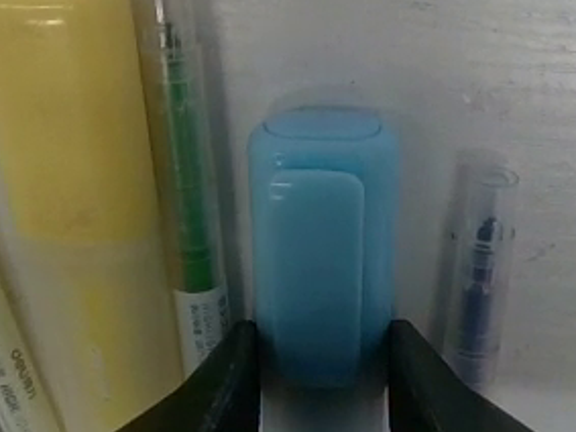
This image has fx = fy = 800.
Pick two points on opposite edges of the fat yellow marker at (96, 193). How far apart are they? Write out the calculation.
Actual span ≈ 2.3 cm
Opposite edges: (12, 214), (152, 180)
Span in the image = √((152 − 12)² + (214 − 180)²) = 144 px
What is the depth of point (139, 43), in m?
0.12
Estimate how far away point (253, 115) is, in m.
0.13
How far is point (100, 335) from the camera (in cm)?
13.8
